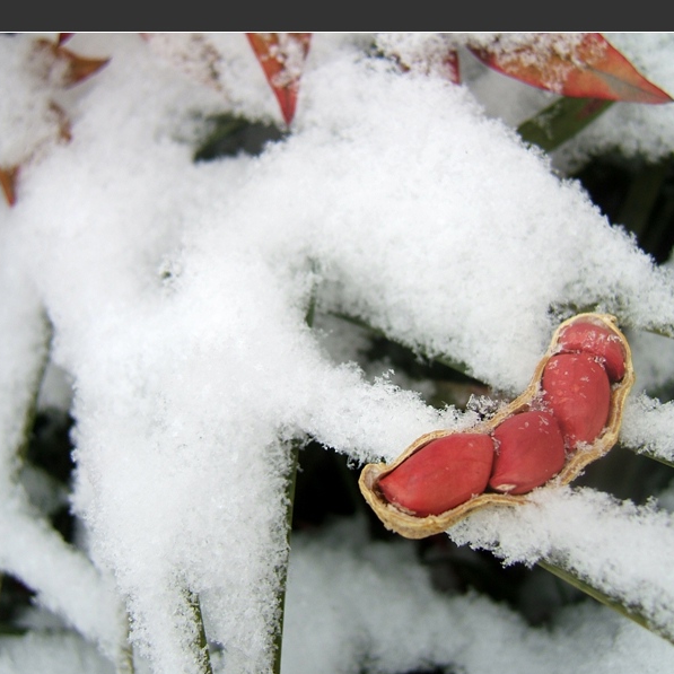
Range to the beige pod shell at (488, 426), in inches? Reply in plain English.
Approximately 5.3 inches.
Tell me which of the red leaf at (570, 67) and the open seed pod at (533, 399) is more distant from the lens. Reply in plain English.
Farther: the red leaf
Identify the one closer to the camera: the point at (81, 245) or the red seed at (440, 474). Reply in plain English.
The red seed at (440, 474) is closer to the camera.
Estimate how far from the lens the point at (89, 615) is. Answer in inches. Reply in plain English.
Looks like 7.1 inches.
